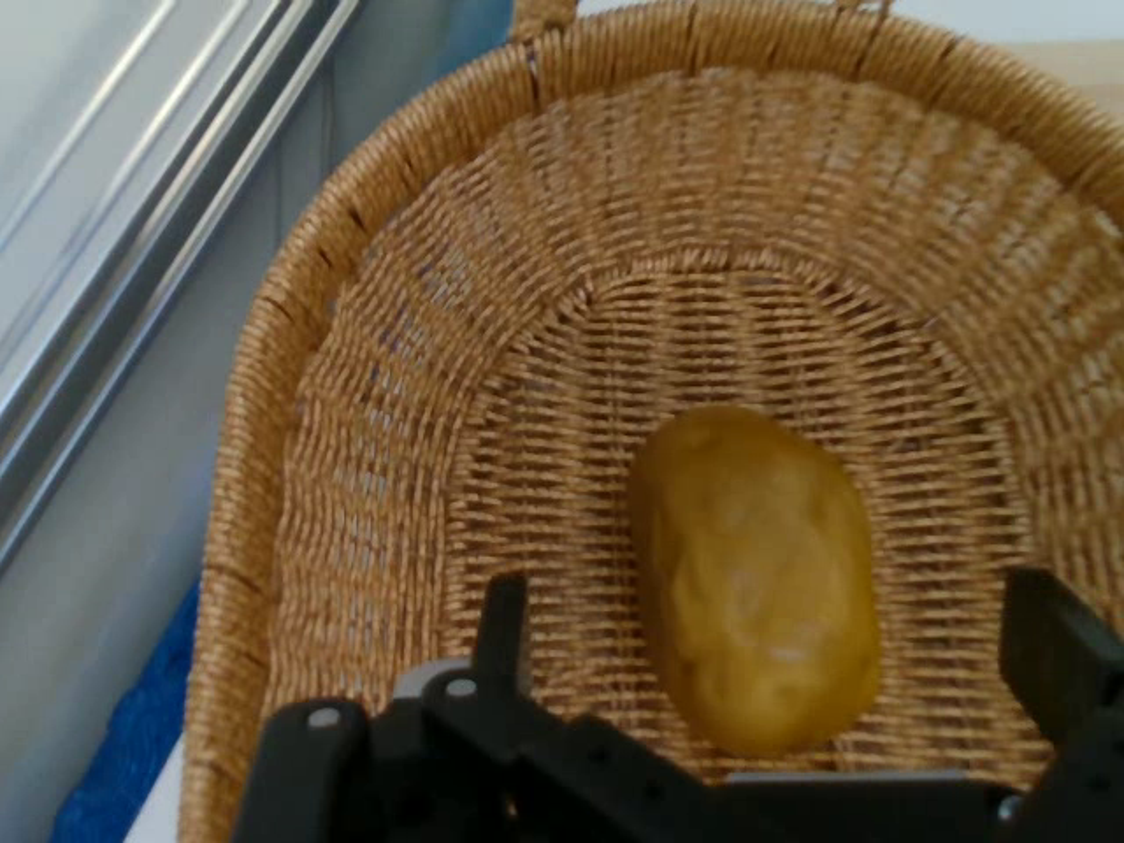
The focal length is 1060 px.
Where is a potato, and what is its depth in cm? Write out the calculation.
Position in the image: (756, 578)
Endpoints: (737, 406), (775, 757)
Apparent size = √((775 - 737)² + (757 - 406)²) = 353 px
Actual size ≈ 9.3 cm
Distance = focal length × actual size / apparent size = 1060 × 9.3 / 353 = 27.9 cm
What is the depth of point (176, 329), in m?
0.507
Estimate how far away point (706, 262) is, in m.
0.352
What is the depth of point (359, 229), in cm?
30.2
